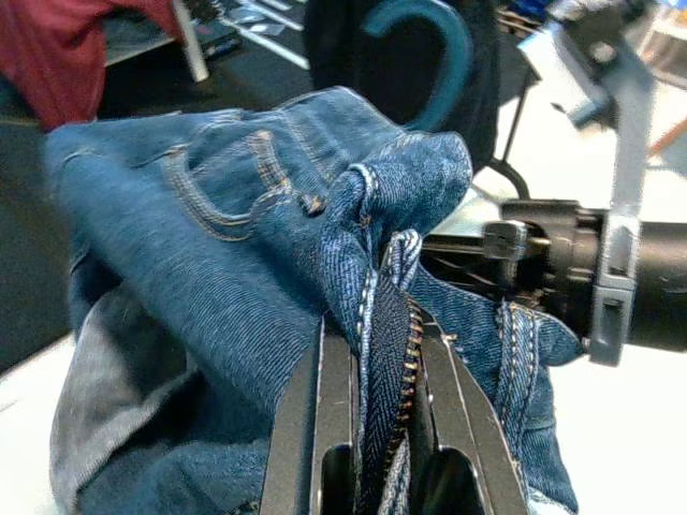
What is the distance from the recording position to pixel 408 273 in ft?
0.332

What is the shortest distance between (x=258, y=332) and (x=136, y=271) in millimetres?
63

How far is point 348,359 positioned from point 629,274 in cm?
13.4

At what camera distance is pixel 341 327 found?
0.281 feet

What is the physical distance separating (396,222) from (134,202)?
0.123 m

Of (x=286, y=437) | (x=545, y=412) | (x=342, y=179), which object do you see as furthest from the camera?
(x=545, y=412)

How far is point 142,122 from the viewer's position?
0.687 feet

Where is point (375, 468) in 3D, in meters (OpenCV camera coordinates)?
(0.005, 0.037, 0.077)

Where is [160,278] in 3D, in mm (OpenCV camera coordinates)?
(-61, 7, 142)

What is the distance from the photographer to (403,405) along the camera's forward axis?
0.078 m

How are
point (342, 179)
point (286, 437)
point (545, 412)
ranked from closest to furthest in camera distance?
point (286, 437) < point (342, 179) < point (545, 412)

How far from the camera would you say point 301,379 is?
76mm

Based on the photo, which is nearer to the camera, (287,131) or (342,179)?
(342,179)

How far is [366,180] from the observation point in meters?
0.101

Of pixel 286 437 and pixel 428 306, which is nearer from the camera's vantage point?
pixel 286 437

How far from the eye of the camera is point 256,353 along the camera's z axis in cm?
11.3

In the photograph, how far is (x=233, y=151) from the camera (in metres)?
0.171

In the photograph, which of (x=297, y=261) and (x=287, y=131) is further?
(x=287, y=131)

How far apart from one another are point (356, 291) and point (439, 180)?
0.048 meters

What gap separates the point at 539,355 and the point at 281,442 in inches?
3.82

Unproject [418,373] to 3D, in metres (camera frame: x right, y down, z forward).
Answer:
(0.013, 0.021, 0.079)

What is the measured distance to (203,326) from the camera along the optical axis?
12.5 centimetres

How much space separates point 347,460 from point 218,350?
0.213ft
